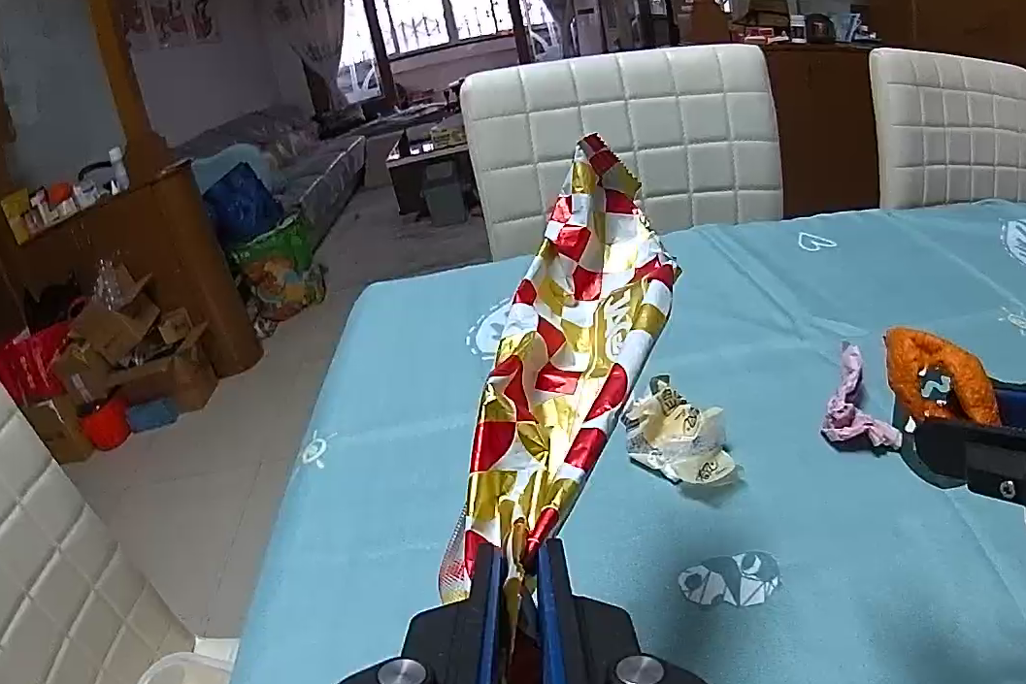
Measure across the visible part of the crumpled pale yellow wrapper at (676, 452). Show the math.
Real size ≈ 4.7 cm
Edges: (662, 477), (703, 408)
Size in pixels = sqrt((703 - 662)^2 + (477 - 408)^2) = 80 px
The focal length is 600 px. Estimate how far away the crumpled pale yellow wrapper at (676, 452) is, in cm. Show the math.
Depth = focal length * real size / size in pixels = 600 * 4.7 / 80 = 35.2 cm
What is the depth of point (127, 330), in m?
1.843
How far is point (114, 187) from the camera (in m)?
1.795
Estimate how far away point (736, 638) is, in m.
0.245
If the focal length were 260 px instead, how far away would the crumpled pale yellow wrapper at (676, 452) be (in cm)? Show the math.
Depth = focal length * real size / size in pixels = 260 * 4.7 / 80 = 15.3 cm
